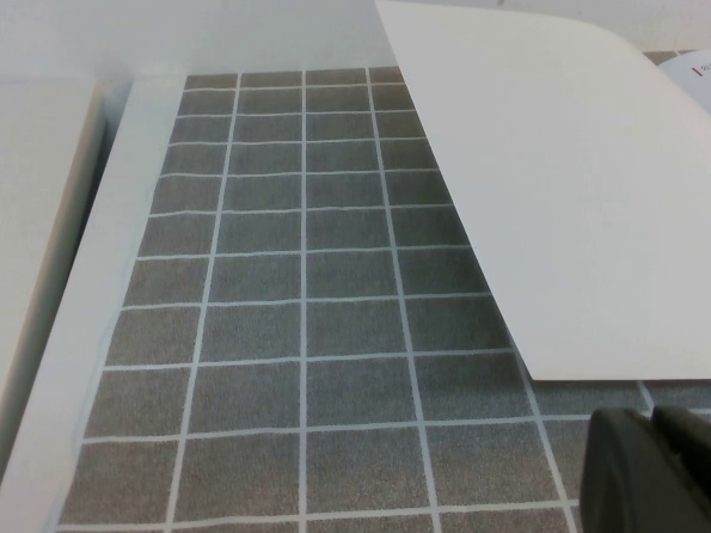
Input: How far back from the lens is the surface at (x=692, y=285)? [mm]
Output: The depth is 347 mm.
Input: Tell me if the surface at (x=75, y=294) is nearer to the camera than 760 mm. Answer yes or no.
Output: Yes.
Input: Compare the surface at (x=612, y=239) with the surface at (x=488, y=63): which one is closer to the camera?
Output: Pretty sure it's the surface at (x=612, y=239).
